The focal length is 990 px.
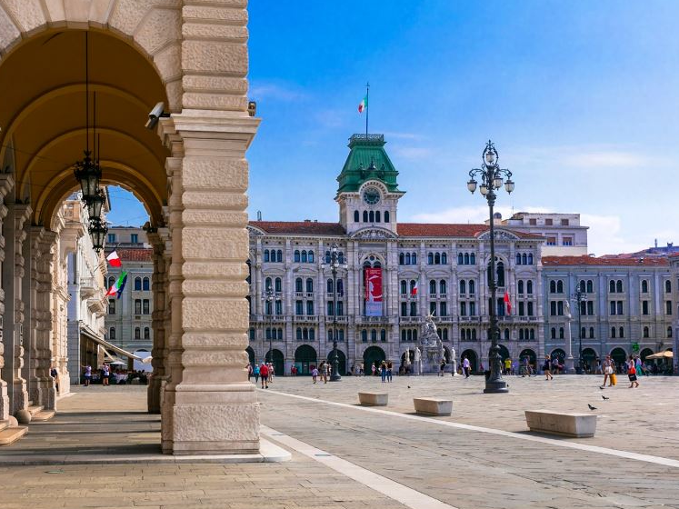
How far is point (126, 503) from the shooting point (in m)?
9.69

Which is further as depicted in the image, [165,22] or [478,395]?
[478,395]

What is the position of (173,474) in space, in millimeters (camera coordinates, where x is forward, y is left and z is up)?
(11796, 1989, -2636)

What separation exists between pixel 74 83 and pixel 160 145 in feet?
9.36

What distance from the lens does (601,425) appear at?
833 inches

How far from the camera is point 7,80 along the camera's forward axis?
1676 centimetres

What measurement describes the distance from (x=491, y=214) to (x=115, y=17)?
2614 centimetres

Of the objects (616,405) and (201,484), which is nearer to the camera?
(201,484)

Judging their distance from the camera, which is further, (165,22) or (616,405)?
(616,405)

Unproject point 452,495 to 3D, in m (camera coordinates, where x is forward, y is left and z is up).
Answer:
(10.58, -1.20, -2.57)

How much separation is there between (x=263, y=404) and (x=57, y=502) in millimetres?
22652

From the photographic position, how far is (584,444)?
1683cm

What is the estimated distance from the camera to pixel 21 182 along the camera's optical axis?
2082 centimetres

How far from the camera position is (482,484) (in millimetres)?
11577

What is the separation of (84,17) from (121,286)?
151 feet

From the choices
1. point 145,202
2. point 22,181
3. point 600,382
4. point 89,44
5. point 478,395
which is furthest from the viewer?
point 600,382

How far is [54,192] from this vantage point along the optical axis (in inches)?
959

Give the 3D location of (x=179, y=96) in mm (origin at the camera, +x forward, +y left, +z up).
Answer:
(14030, 2267, 2234)

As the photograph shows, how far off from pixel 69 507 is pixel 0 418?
9.61 m

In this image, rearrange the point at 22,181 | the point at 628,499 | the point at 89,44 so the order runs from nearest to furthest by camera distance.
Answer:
the point at 628,499 < the point at 89,44 < the point at 22,181

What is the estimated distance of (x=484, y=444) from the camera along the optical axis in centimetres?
1682

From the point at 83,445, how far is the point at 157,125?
513 centimetres

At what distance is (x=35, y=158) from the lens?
69.3ft
